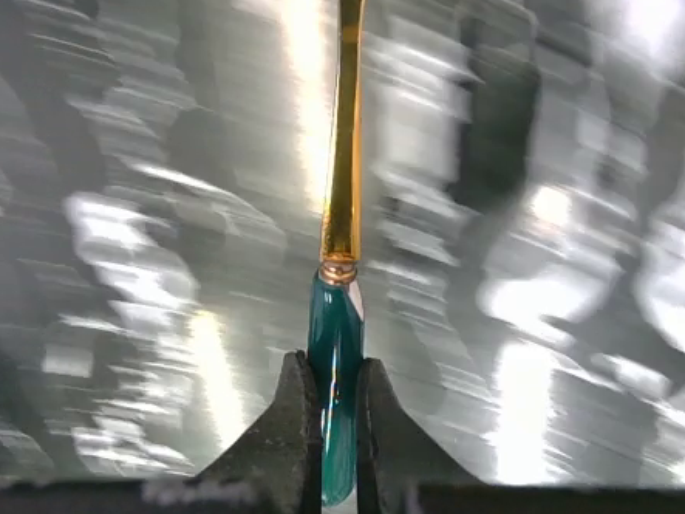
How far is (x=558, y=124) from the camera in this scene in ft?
0.462

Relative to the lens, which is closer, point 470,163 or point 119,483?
point 119,483

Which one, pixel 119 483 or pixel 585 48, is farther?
pixel 585 48

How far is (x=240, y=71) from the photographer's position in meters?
0.156

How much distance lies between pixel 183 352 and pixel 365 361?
104 millimetres

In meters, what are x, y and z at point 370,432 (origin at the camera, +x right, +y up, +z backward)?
(0.004, -0.028, -0.094)

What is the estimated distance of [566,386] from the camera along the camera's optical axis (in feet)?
0.594

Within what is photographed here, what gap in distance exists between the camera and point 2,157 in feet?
0.636

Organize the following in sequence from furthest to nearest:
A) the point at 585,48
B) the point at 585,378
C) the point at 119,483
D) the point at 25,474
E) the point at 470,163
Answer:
the point at 25,474 → the point at 585,378 → the point at 470,163 → the point at 585,48 → the point at 119,483

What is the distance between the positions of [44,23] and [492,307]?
0.474 ft

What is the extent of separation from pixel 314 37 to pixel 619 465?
16.1cm

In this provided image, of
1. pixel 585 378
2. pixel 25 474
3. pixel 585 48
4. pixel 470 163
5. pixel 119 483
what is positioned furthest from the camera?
pixel 25 474

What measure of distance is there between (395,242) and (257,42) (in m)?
0.063

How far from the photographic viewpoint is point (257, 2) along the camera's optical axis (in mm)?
145

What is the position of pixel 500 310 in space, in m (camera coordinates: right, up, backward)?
(0.045, -0.015, -0.173)

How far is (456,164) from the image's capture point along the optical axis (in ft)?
0.503

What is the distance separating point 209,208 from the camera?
7.16 inches

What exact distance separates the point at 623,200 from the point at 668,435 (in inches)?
3.27

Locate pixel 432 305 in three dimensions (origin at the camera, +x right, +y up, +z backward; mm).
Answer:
(27, -15, -179)

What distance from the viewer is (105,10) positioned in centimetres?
15.7

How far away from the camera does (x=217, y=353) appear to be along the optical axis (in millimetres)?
217

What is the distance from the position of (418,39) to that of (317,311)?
66 mm

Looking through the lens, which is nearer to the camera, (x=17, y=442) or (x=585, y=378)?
(x=585, y=378)
